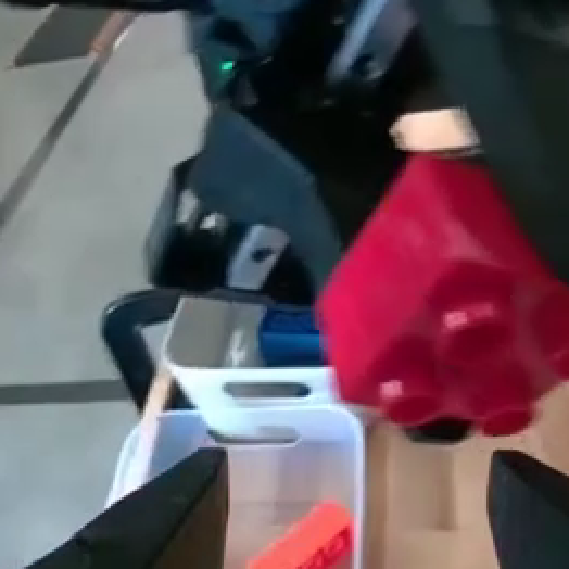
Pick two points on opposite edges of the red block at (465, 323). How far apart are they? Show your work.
True span ≈ 3.0 cm
Edge pixels: (397, 422), (524, 240)
Apparent span = √((524 - 397)² + (422 - 240)²) = 222 px
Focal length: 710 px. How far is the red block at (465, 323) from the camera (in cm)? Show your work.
Depth = focal length · true span / apparent span = 710 · 3.0 / 222 = 9.6 cm
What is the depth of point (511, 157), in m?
0.089
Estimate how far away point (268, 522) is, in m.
0.450
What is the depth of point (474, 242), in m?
0.084
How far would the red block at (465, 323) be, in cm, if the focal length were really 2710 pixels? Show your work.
Depth = focal length · true span / apparent span = 2710 · 3.0 / 222 = 36.6 cm
